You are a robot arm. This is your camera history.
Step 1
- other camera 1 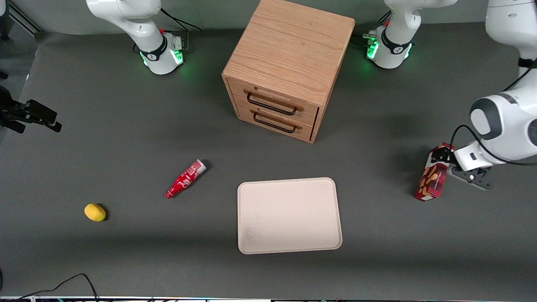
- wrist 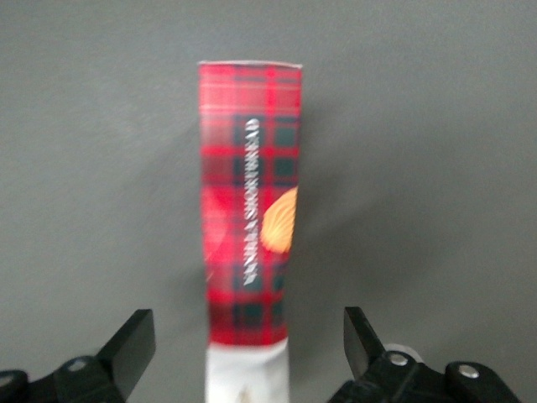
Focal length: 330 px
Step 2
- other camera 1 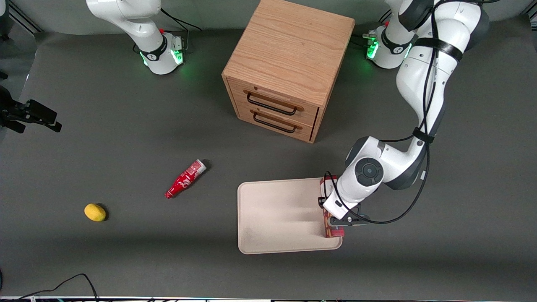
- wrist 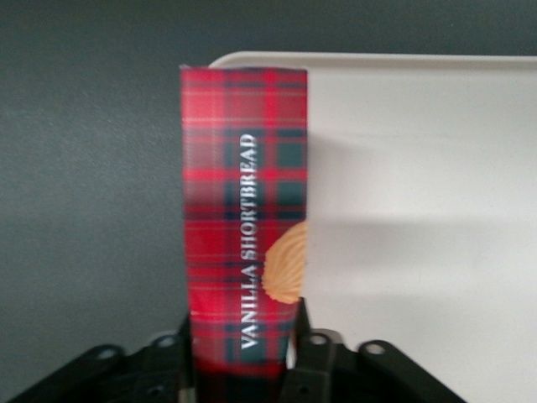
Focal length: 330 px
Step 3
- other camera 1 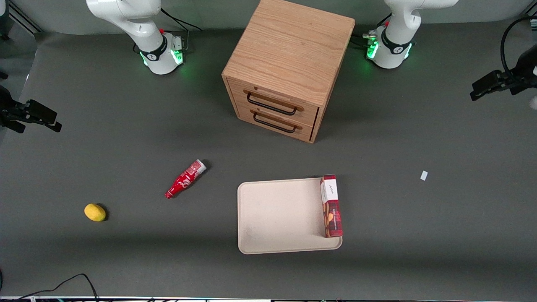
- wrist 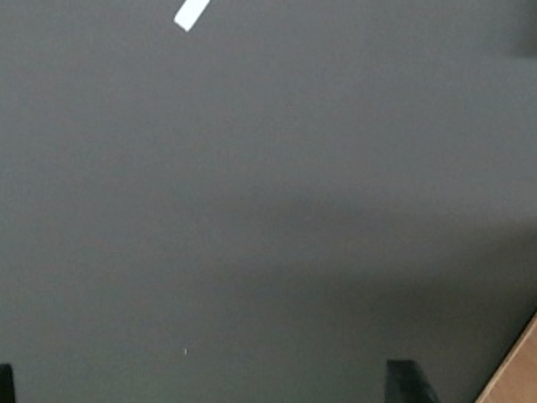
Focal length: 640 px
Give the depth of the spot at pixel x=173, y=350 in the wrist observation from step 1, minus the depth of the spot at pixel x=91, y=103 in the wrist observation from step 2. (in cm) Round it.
5 centimeters
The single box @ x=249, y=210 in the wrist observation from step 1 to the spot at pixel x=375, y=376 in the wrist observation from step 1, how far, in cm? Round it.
~7 centimeters
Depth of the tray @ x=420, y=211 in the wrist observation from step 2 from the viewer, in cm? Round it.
~22 centimeters
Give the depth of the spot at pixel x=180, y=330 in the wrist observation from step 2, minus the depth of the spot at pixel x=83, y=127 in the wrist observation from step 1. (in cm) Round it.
-9 centimeters
